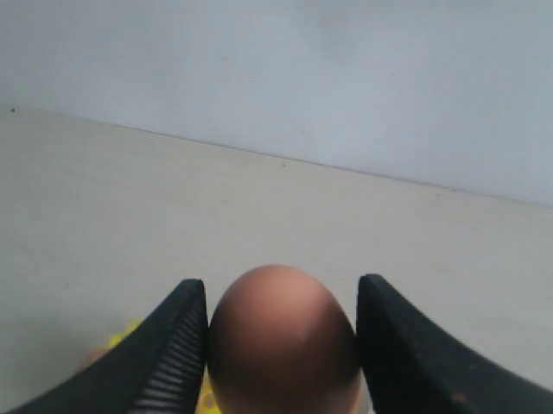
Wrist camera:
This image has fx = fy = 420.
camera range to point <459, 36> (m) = 0.319
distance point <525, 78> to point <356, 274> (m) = 0.203
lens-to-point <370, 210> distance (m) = 0.420
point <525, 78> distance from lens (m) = 0.322
